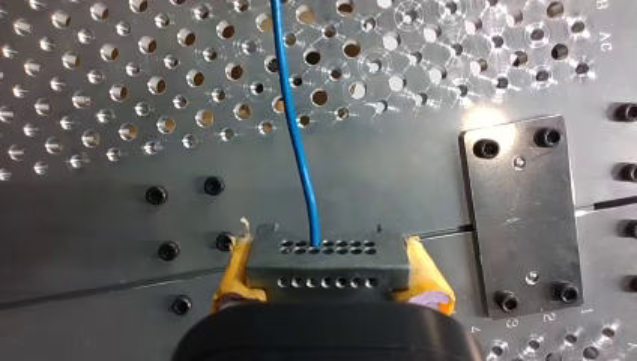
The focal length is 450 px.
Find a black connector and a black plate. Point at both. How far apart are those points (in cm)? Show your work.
Black connector: pixel (326, 263), depth ≈ 11.1 cm
Black plate: pixel (520, 218), depth ≈ 23.1 cm
Difference in the image plane ≈ 10.0 cm
Depth difference = 23.1 - 11.1 = 12.0 cm
Distance = √(difference in the image plane² + depth difference²) = √(10.0² + 12.0²) = 15.6 cm
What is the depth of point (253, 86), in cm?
22.9
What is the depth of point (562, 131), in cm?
22.3
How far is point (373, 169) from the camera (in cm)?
23.4
